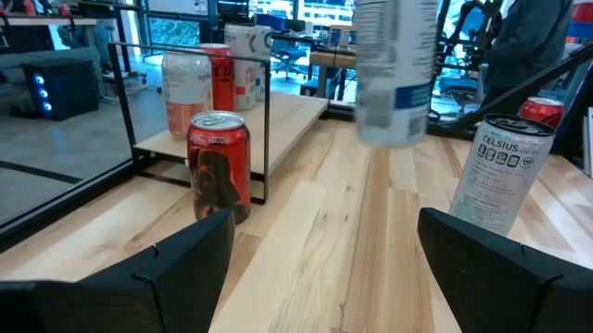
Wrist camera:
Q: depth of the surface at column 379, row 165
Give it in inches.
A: 20.4
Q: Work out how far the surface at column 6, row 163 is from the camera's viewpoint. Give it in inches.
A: 79.4
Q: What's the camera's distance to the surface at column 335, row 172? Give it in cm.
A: 48.1
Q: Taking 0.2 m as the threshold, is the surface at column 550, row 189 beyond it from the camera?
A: yes
